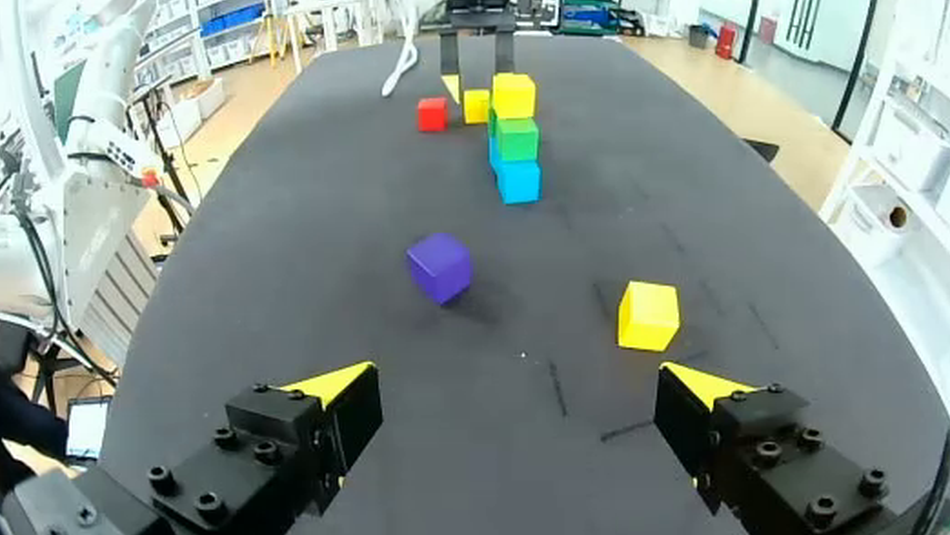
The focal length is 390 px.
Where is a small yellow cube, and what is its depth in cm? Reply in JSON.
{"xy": [474, 97], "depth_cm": 42.4}
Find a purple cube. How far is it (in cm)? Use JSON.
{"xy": [437, 261], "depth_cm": 22.9}
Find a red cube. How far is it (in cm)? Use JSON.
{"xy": [434, 110], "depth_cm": 40.1}
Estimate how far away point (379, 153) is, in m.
0.375
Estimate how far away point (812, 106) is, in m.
2.739
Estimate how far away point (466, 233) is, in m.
0.292
